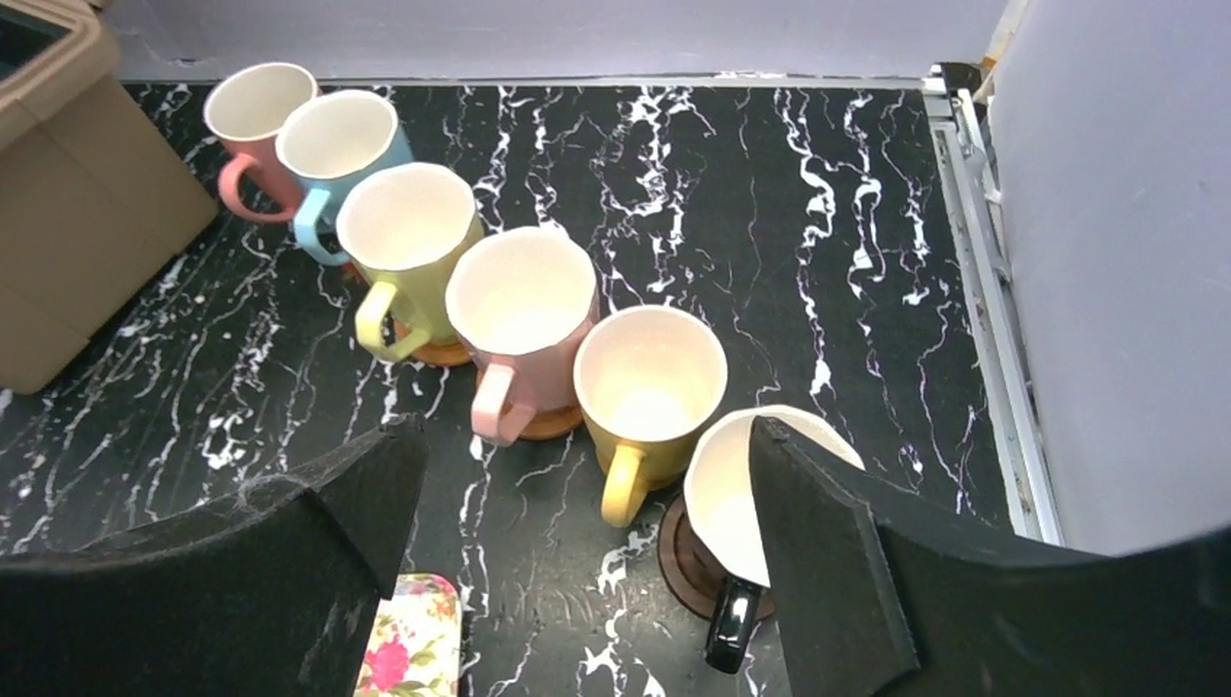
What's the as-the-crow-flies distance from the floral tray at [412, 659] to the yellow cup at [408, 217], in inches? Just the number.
10.5
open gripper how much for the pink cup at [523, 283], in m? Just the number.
0.070
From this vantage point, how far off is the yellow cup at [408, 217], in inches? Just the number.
15.6
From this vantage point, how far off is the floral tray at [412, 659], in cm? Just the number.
36.6
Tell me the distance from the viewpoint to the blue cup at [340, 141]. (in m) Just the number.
0.428
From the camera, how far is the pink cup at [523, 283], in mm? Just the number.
358
